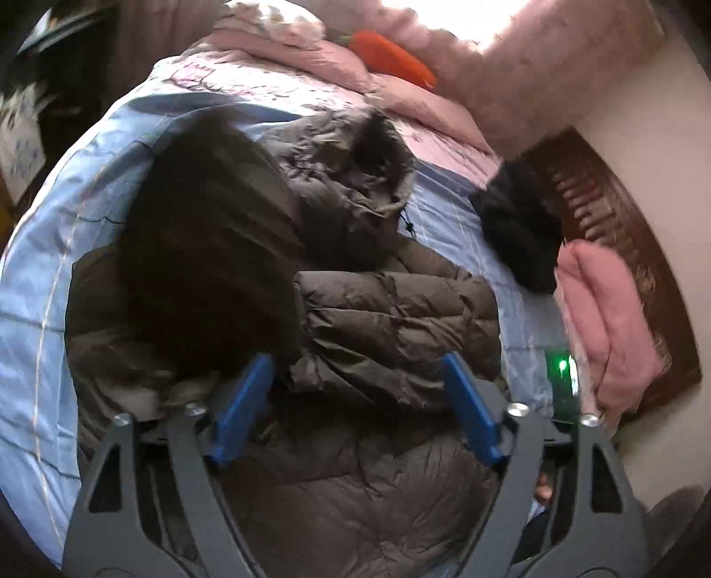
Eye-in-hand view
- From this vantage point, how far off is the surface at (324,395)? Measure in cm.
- 29.5 centimetres.
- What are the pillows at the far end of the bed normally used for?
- They are used to support the head while resting or sleeping.
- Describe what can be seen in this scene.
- A dark puffy jacket with a hood is spread out on a bed with blue and pink bedding, and two gripper tools with blue tips reach in from the bottom. A blurry dark shape covers part of the jacket. Pillows and an orange item lie at the far end, and black and pink soft items are on the right.
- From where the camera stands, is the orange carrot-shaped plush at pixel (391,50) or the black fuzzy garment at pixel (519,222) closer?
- The black fuzzy garment.
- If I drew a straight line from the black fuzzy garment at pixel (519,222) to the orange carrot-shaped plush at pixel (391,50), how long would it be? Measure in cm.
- 100.0 centimetres.
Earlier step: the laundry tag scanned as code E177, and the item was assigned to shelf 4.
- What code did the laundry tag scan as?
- E177
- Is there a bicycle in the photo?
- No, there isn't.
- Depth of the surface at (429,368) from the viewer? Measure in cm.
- 36.2 centimetres.
